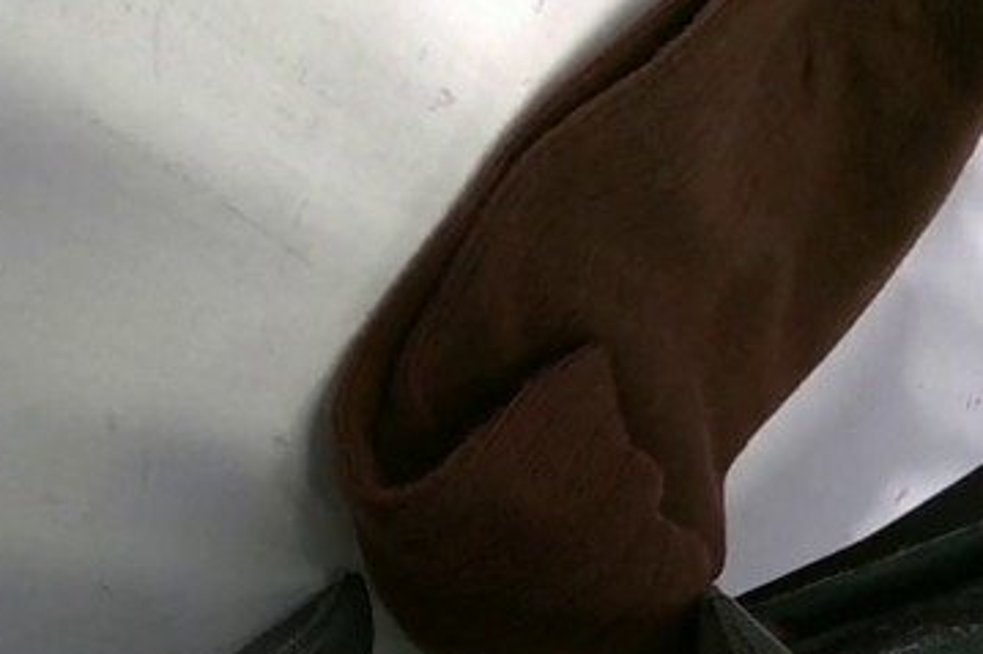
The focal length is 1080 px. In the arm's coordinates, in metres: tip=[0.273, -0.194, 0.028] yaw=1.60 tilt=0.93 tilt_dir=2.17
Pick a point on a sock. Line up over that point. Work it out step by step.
Sock: at (707, 203)
Where the gripper would land: (525, 610)
Error right in the picture ≈ 0.047 m
Error up in the picture ≈ 0.049 m
Picture right, in the arm's axes = (cos(yaw), sin(yaw)) = (cos(1.60), sin(1.60)) = (-0.029, 1.000)
Picture up, in the arm's axes = (-sin(yaw), cos(yaw)) = (-1.000, -0.029)
Move = error right * picture right + error up * picture up = 0.047 * (-0.029, 1.000) + 0.049 * (-1.000, -0.029) = (-0.050, 0.046) m
New position = tip + move = (0.273, -0.194) + (-0.050, 0.046) = (0.223, -0.148) m
Length of the move = sqrt((-0.050)^2 + 0.046^2) = 0.068 m
Already lined up (within 0.02 m)? 0.068 >= 0.02, so no
